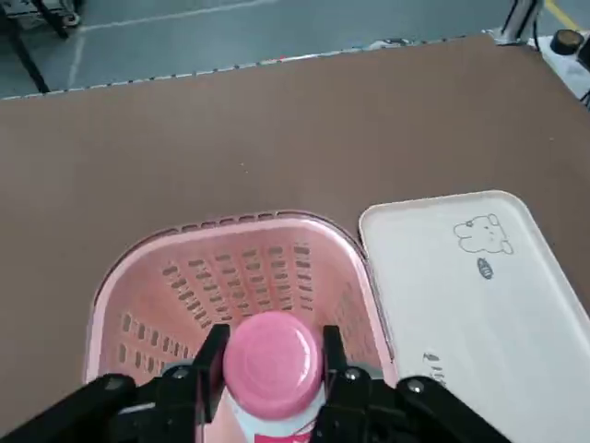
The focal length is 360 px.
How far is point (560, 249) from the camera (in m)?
0.440
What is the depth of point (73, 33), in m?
2.084
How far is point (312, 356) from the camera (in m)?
0.150
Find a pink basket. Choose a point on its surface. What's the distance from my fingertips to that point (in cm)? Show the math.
Where the fingertips would meet: pixel (277, 342), depth ≈ 15.6 cm
Pink basket: pixel (189, 279), depth ≈ 31.2 cm
Ahead = object depth - fingertip depth = 31.2 - 15.6 = 15.6 cm
Right of the fingertips ≈ -8.5 cm
Down from the fingertips ≈ -0.5 cm
Distance = √(ahead² + right² + down²) = √(15.6² + (-8.5)² + (-0.5)²) = 17.8 cm
